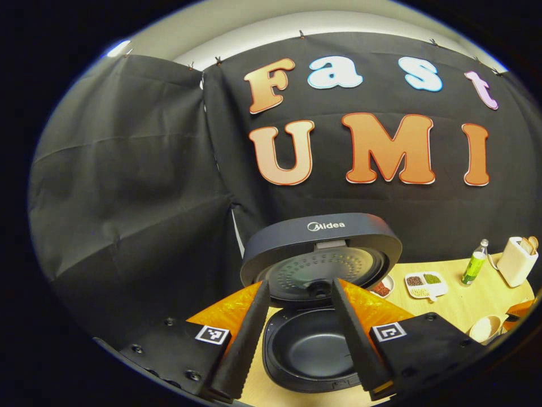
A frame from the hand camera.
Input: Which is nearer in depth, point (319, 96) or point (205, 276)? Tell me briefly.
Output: Point (319, 96), by the look of it.
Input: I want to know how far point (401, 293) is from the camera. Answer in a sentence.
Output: It's about 16.0in away.
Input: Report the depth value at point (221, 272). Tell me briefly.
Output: 37.3in or so.
